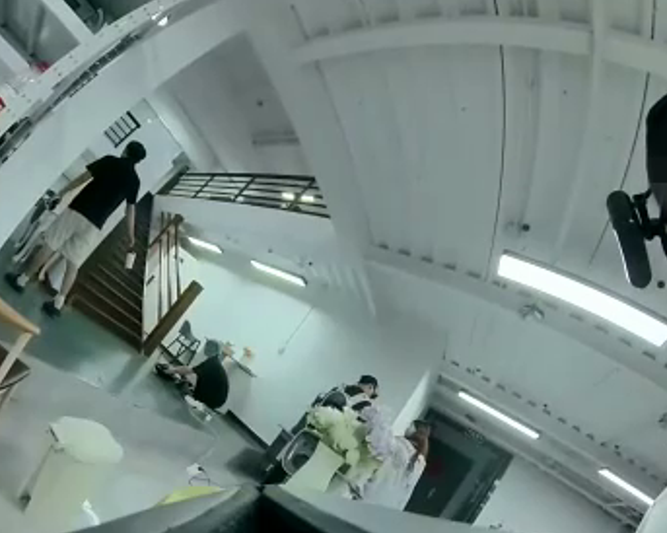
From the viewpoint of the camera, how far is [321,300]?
495.8 centimetres

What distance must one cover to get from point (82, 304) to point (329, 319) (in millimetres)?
3587

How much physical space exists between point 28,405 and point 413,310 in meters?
4.235

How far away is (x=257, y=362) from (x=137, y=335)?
194.2 cm

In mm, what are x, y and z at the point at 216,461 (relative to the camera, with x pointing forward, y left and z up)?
(2533, 1202, -2108)

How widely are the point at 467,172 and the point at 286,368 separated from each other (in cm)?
345.0

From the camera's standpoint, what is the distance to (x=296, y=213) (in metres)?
4.156

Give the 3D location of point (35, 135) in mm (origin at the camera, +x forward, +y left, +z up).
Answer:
(877, 1209, 683)

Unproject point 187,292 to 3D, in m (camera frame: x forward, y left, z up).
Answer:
(3.985, 2.127, -0.321)

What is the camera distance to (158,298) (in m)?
4.227

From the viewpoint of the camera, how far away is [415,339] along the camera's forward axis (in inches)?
164.53

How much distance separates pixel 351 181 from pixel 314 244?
5.221 feet

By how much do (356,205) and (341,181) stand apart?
0.340 m

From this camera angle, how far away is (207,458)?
2400mm

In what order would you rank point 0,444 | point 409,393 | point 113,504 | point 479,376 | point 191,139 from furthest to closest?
point 191,139 → point 479,376 → point 409,393 → point 113,504 → point 0,444

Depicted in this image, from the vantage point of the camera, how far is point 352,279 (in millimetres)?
4490

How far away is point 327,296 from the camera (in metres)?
4.989

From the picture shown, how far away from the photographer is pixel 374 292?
409.7cm

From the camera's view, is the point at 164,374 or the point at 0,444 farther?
the point at 164,374

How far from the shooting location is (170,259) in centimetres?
497.6

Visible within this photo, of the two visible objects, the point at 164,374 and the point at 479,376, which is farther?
the point at 479,376

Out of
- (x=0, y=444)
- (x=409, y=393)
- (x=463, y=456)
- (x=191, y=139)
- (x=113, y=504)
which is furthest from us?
(x=191, y=139)

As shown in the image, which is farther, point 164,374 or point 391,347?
point 391,347
